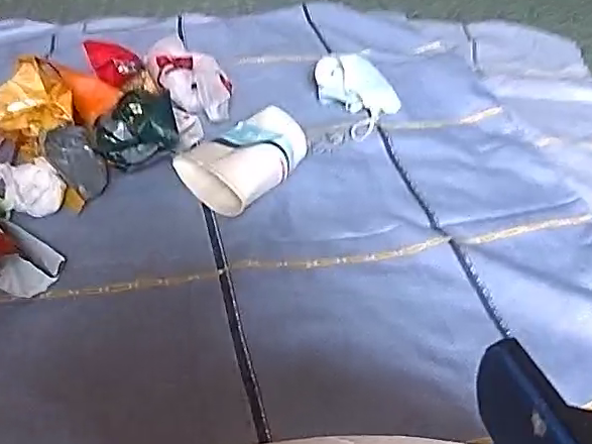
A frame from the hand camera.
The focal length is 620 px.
**Where along the depth axis is the paper cup at pixel (251, 156), counting from the camera? No need to be exact.**
about 462 millimetres

**What's the physical length of the paper cup at pixel (251, 156)? No need to be exact.**
about 97 millimetres

